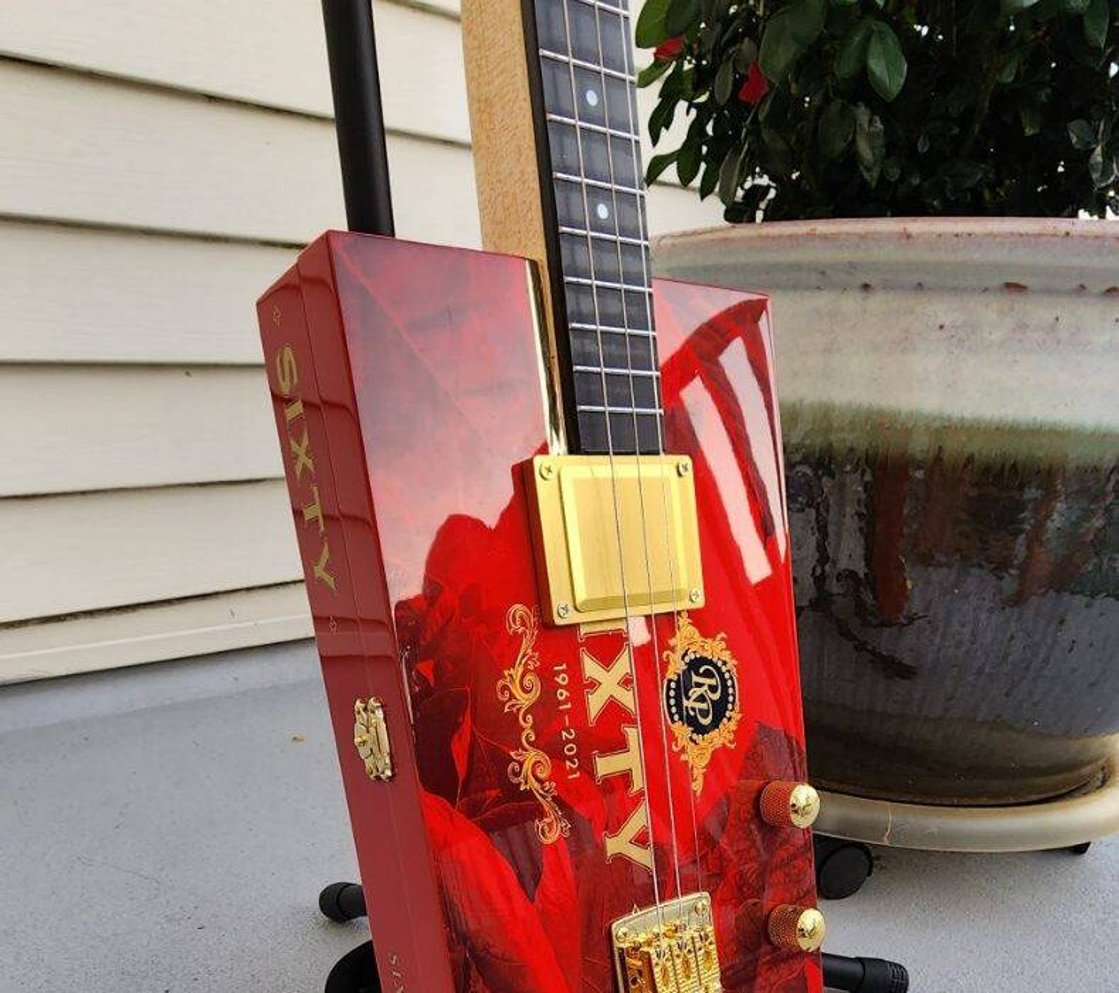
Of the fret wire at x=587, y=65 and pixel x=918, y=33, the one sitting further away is pixel x=918, y=33.
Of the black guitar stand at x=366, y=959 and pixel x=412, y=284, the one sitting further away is the black guitar stand at x=366, y=959.
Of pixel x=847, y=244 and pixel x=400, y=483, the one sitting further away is pixel x=847, y=244.
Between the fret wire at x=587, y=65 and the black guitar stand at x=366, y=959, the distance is 15.3 in.
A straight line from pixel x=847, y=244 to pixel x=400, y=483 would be 11.1 in long.
